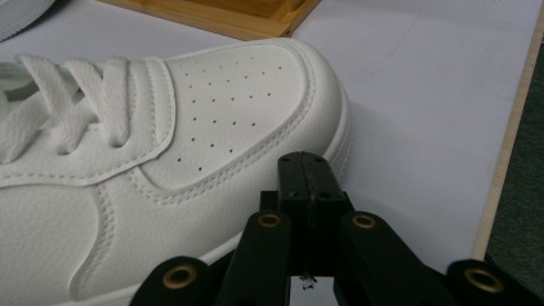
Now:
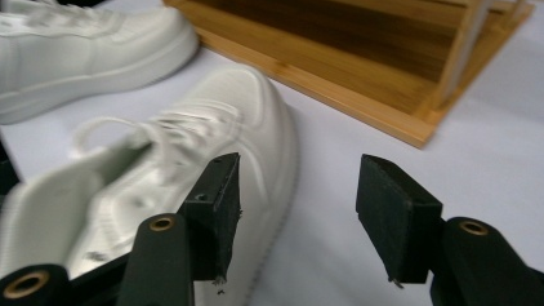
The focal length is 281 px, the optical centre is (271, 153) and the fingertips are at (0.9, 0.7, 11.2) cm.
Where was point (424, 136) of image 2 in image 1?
[278, 34]
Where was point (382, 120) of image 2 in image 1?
[241, 28]
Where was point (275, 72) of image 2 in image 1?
[142, 4]
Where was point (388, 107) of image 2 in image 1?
[247, 16]
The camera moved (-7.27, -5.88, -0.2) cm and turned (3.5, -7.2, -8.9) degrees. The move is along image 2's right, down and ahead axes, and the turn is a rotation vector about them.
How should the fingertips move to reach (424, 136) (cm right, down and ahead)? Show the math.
Match in image 1: (278, 34)
Lens distortion: small
Without the rotation = (278, 34) rotated by (-3.5, 7.2, 8.9) degrees = (330, 57)
Parallax in x = 330 - 424 = -94 px
Pixels from centre = 330 - 271 = 59 px
Depth = (focal length × move right - pixels from centre × move ahead) / parallax = (281 × (-7.27) - 59 × (-0.2)) / (-94) = (-2042.87 - (-11.8)) / (-94) = -2031.07 / (-94) = 21.6 cm
Right of the camera = (x - centre x) × depth / focal length = (424 - 271) × 21.6 / 281 = 11.8 cm
Down from the camera = (y - centre y) × depth / focal length = (136 - 153) × 21.6 / 281 = -1.3 cm
Offset = (right, down, depth) - fingertips = (11.8, -1.3, 21.6) - (0.9, 0.7, 11.2) = (10.9, -2.0, 10.4) cm
Would closing now pinch that exact spot? no
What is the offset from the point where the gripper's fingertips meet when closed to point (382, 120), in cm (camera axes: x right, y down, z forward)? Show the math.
Match in image 1: (241, 28)
Lens distortion: small
Without the rotation = (241, 28) rotated by (-3.5, 7.2, 8.9) degrees = (294, 48)
Parallax in x = 294 - 382 = -88 px
Pixels from centre = 294 - 271 = 23 px
Depth = (focal length × move right - pixels from centre × move ahead) / parallax = (281 × (-7.27) - 23 × (-0.2)) / (-88) = (-2042.87 - (-4.6)) / (-88) = -2038.27 / (-88) = 23.2 cm
Right of the camera = (x - centre x) × depth / focal length = (382 - 271) × 23.2 / 281 = 9.2 cm
Down from the camera = (y - centre y) × depth / focal length = (120 - 153) × 23.2 / 281 = -2.7 cm
Offset = (right, down, depth) - fingertips = (9.2, -2.7, 23.2) - (0.9, 0.7, 11.2) = (8.3, -3.4, 12.0) cm
Would closing now pinch that exact spot? no
